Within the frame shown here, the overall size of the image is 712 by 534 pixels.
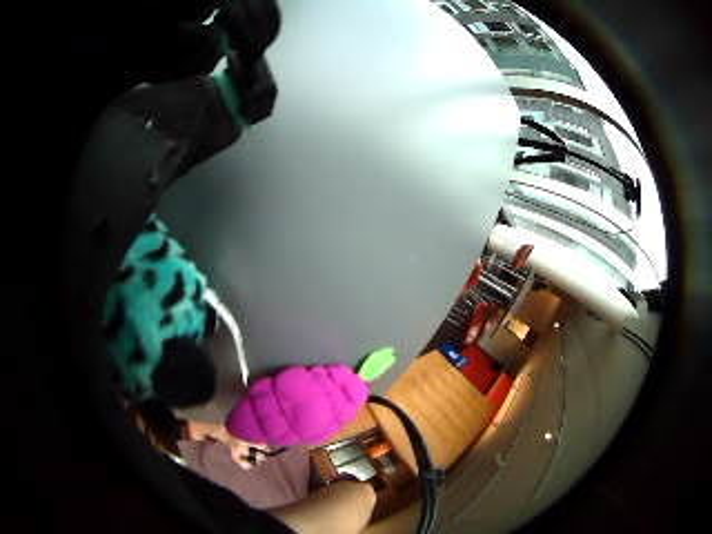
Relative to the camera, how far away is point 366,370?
0.161 metres

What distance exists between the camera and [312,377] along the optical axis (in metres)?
0.111

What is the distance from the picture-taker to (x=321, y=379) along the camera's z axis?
114 millimetres

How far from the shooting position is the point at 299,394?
0.093 meters
